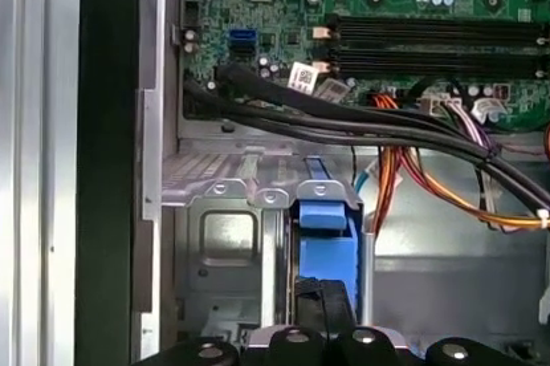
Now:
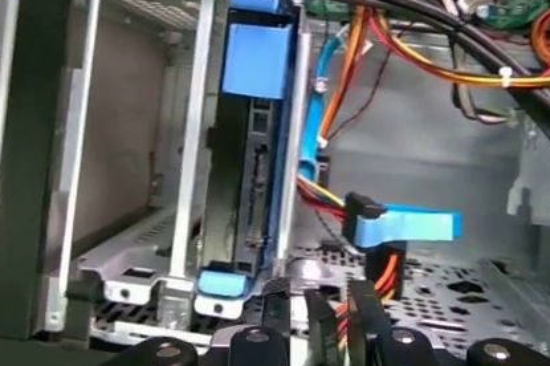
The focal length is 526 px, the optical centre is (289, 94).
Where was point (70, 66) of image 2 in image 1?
[138, 311]
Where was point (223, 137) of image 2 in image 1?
hidden
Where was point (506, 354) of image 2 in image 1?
on the gripper
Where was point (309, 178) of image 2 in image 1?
hidden
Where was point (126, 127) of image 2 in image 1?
hidden
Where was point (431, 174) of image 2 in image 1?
[451, 269]
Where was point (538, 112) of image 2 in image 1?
out of view
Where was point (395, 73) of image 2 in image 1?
hidden
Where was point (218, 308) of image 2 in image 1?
out of view
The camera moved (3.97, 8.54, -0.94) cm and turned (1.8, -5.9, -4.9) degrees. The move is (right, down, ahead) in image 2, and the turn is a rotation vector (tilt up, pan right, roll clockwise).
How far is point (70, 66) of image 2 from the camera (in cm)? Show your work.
In image 1: (138, 311)
Lens distortion: small
With the camera's turn undone = (138, 311) rotated by (-1.8, 5.9, 4.9) degrees = (175, 313)
Disparity in y = 313 - 66 = 247 px
Pixels from centre = 313 - 94 = 219 px
Depth = (focal length * move down - pixels from centre * move ahead) / disparity = (526 * 8.54 - 219 * (-0.94)) / 247 = (4492.04 - (-205.86)) / 247 = 4697.9 / 247 = 19.0 cm
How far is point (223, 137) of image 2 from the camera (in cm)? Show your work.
In image 1: hidden, so can't triangulate
Depth by eye ~ 19.8 cm
